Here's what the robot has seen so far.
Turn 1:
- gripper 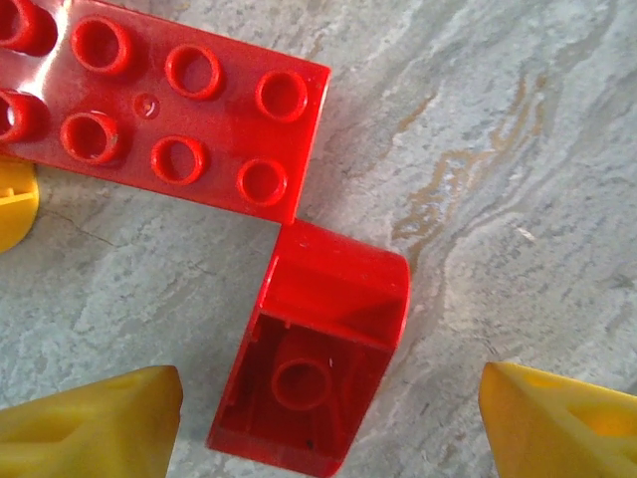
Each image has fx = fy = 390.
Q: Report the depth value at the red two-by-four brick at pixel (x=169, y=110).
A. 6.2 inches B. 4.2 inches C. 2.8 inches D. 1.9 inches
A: C. 2.8 inches
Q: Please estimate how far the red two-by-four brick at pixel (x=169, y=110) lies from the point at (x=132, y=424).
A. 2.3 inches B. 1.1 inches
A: A. 2.3 inches
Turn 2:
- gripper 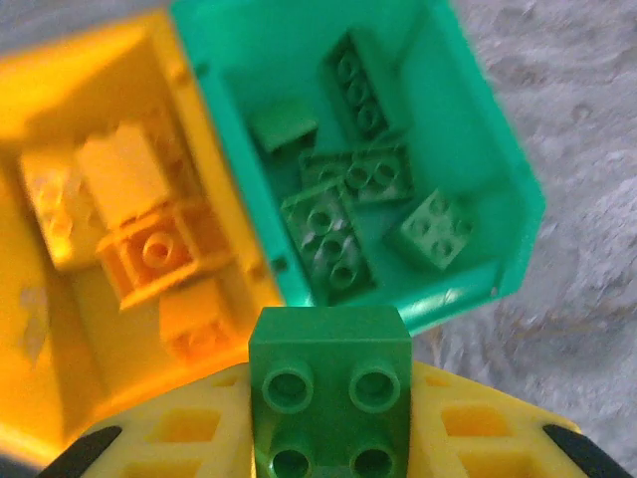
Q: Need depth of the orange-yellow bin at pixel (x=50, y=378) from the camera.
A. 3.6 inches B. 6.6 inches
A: B. 6.6 inches
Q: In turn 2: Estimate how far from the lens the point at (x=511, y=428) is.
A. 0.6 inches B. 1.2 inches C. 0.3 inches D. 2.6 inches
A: D. 2.6 inches
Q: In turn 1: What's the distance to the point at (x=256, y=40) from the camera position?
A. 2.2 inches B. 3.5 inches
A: B. 3.5 inches
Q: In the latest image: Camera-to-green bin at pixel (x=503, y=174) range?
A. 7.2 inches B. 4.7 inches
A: A. 7.2 inches
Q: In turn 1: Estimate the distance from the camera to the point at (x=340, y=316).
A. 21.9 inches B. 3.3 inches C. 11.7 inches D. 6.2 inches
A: B. 3.3 inches
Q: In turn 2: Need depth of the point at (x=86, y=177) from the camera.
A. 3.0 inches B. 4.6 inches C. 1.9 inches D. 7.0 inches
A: D. 7.0 inches
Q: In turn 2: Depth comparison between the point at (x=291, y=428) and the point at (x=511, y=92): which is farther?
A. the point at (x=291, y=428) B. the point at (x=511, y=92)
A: B. the point at (x=511, y=92)
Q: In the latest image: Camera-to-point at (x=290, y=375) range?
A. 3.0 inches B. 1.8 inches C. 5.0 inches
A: A. 3.0 inches
